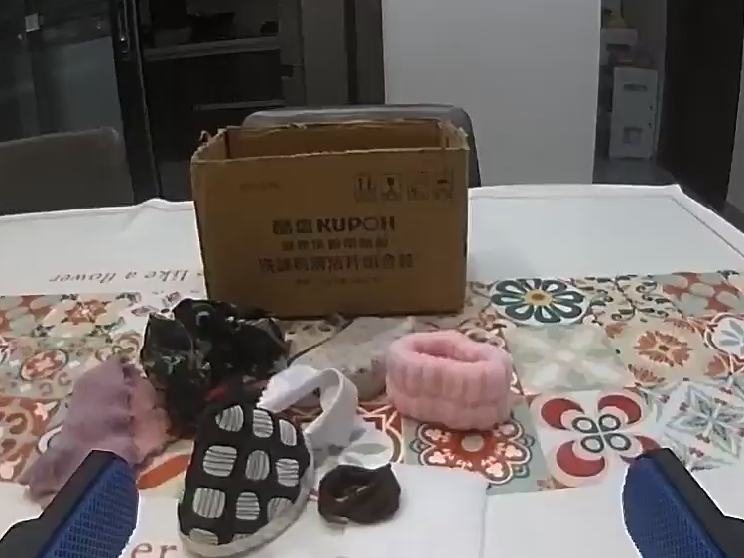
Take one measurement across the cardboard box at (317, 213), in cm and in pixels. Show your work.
Real size ≈ 23.1 cm
Edge pixels: (196, 216), (469, 210)
Size in pixels = √((469 − 196)² + (216 − 210)²) = 273 px
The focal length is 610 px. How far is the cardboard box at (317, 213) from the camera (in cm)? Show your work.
Distance = focal length × real size ÷ size in pixels = 610 × 23.1 ÷ 273 = 51.6 cm
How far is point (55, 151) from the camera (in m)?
0.90
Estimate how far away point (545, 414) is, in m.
0.42
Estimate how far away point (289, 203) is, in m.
0.50
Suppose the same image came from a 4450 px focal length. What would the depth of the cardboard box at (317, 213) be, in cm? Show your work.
Distance = focal length × real size ÷ size in pixels = 4450 × 23.1 ÷ 273 = 376.5 cm
